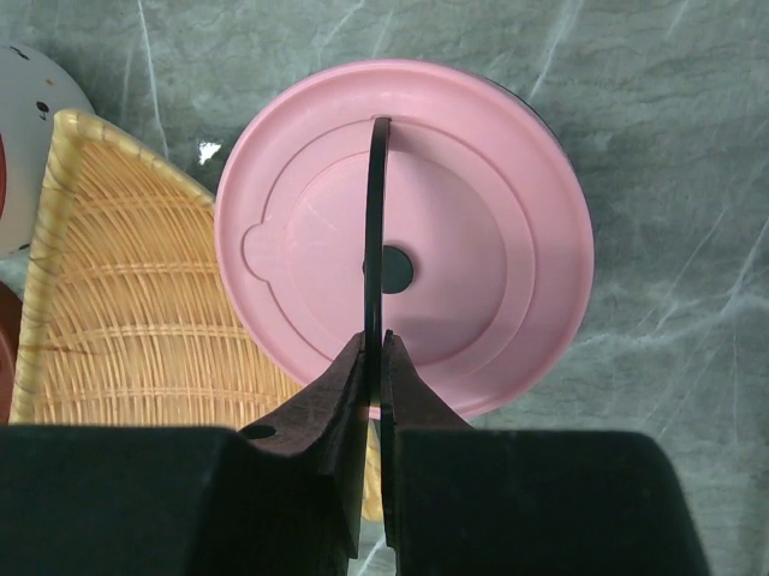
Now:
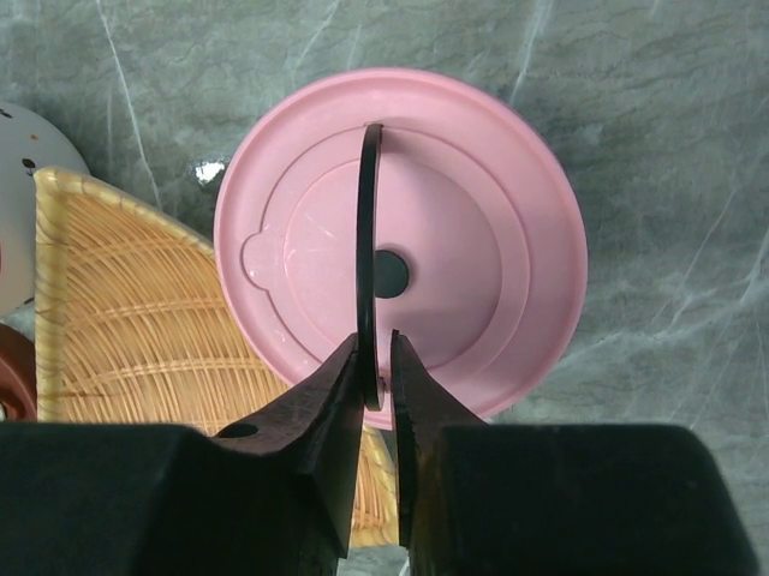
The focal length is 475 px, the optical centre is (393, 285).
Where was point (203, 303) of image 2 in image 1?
[203, 267]
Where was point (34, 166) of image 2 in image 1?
[48, 110]
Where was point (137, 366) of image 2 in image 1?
[126, 326]
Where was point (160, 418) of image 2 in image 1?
[143, 381]
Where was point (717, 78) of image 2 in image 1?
[721, 102]
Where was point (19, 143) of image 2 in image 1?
[34, 85]
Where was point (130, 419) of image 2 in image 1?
[111, 380]
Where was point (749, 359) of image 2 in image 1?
[723, 368]
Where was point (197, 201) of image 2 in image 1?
[207, 166]
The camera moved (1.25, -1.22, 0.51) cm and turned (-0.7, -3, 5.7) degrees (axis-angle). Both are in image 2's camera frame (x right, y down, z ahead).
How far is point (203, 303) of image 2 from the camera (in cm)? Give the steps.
In image 1: (203, 267)
Lens distortion: small
Corrected for the turn = (203, 267) rotated by (0.7, 3, -5.7) degrees = (230, 279)
Disparity in x = 230 − 203 = 27 px
Pixels from centre = 230 − 393 = -163 px
Depth = (focal length × move right − pixels from centre × move ahead) / disparity = (475 × 1.25 − (-163) × 0.51) / 27 = (593.75 − (-83.13)) / 27 = 676.88 / 27 = 25.1 cm
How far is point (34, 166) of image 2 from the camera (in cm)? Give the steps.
In image 1: (48, 110)
Lens distortion: small
Corrected for the turn = (48, 110) rotated by (0.7, 3, -5.7) degrees = (68, 143)
Disparity in x = 68 − 34 = 34 px
Pixels from centre = 68 − 393 = -325 px
Depth = (focal length × move right − pixels from centre × move ahead) / disparity = (475 × 1.25 − (-325) × 0.51) / 34 = (593.75 − (-165.75)) / 34 = 759.5 / 34 = 22.3 cm
